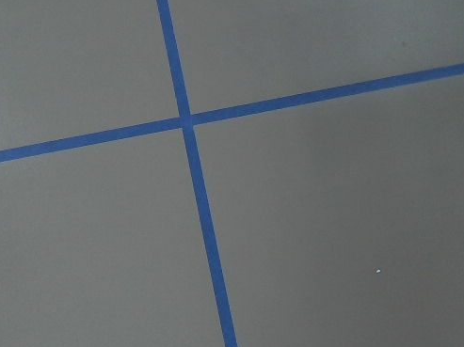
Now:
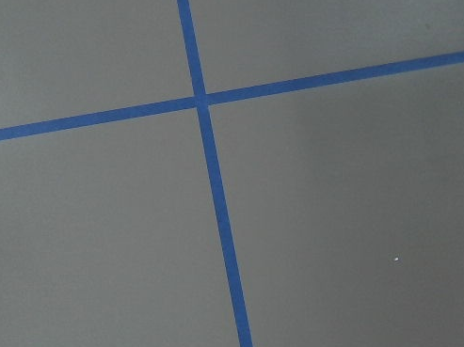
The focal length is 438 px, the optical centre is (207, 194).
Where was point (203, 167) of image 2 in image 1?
[189, 185]
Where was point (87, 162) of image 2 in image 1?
[76, 182]
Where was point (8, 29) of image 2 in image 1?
out of view
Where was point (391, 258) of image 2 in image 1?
[374, 270]
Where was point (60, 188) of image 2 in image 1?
[51, 208]
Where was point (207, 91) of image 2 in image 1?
[192, 112]
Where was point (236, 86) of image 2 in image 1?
[220, 106]
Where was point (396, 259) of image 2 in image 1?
[379, 270]
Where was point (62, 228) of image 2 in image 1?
[53, 248]
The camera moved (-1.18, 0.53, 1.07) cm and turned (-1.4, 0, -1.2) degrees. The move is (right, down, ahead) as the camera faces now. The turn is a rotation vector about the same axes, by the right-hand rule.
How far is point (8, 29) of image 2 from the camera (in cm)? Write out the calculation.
Match in image 1: out of view, so can't triangulate
Depth ≈ 37.7 cm
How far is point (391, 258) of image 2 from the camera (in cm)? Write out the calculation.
Match in image 1: (374, 270)
Lens distortion: small
Without the rotation = (374, 270) rotated by (1.4, 0, 1.2) degrees = (372, 262)
Disparity in x = 372 − 391 = -19 px
Pixels from centre = 372 − 207 = 165 px
Depth = (focal length × move right − pixels from centre × move ahead) ÷ disparity = (438 × (-1.18) − 165 × 1.07) ÷ (-19) = (-516.84 − 176.55) ÷ (-19) = -693.39 ÷ (-19) = 36.5 cm
